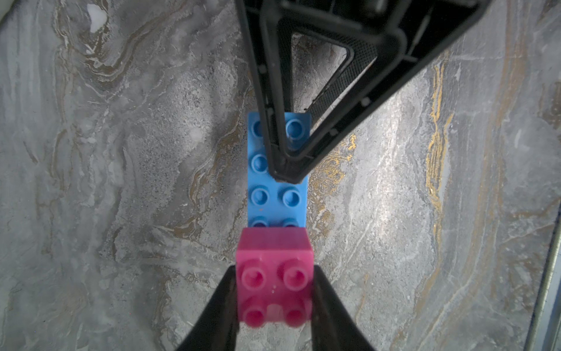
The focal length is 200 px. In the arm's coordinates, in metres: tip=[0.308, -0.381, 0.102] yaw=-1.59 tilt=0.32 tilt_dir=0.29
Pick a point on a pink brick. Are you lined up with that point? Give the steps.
Pink brick: at (274, 282)
Spot straight below the gripper: (276, 277)
Error right in the picture ≈ 0.001 m
Error up in the picture ≈ 0.008 m, after correcting for the viewing angle (in raw pixels, the point is below the landing spot)
Picture right, in the arm's axes = (cos(yaw), sin(yaw)) = (cos(-1.59), sin(-1.59)) = (-0.019, -1.000)
Picture up, in the arm's axes = (-sin(yaw), cos(yaw)) = (1.000, -0.019)
Move = error right × picture right + error up × picture up = 0.001 × (-0.019, -1.000) + 0.008 × (1.000, -0.019) = (0.008, -0.001) m
New position = tip + move = (0.308, -0.381) + (0.008, -0.001) = (0.316, -0.382) m
Distance to move = √(0.008² + (-0.001)²) = 0.008 m
Lined up (within 0.02 m)? 0.008 < 0.02, so yes
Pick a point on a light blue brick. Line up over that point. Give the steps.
Light blue brick: at (274, 200)
Spot straight below the gripper: (276, 277)
Error right in the picture ≈ -0.002 m
Error up in the picture ≈ 0.033 m
Picture right, in the arm's axes = (cos(yaw), sin(yaw)) = (cos(-1.59), sin(-1.59)) = (-0.019, -1.000)
Picture up, in the arm's axes = (-sin(yaw), cos(yaw)) = (1.000, -0.019)
Move = error right × picture right + error up × picture up = -0.002 × (-0.019, -1.000) + 0.033 × (1.000, -0.019) = (0.033, 0.001) m
New position = tip + move = (0.308, -0.381) + (0.033, 0.001) = (0.341, -0.380) m
Distance to move = √(0.033² + 0.001²) = 0.033 m
Lined up before the move (within 0.02 m)? 0.033 ≥ 0.02, so no
